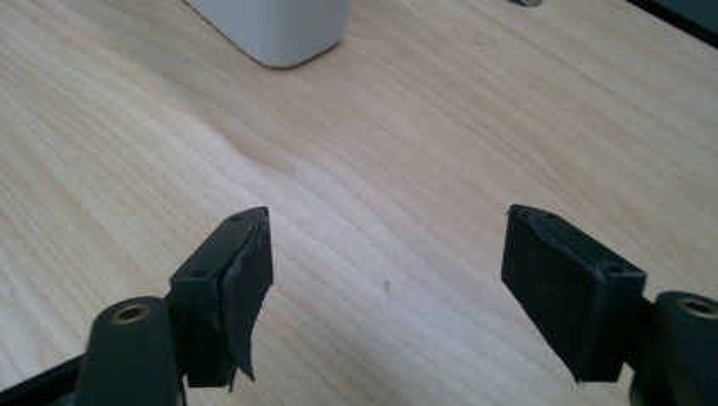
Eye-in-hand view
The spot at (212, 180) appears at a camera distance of 177 millimetres.
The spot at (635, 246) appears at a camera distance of 203 millimetres.
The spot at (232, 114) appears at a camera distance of 199 millimetres.
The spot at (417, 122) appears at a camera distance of 220 millimetres.
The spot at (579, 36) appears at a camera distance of 302 millimetres.
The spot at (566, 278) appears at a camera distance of 75 millimetres.
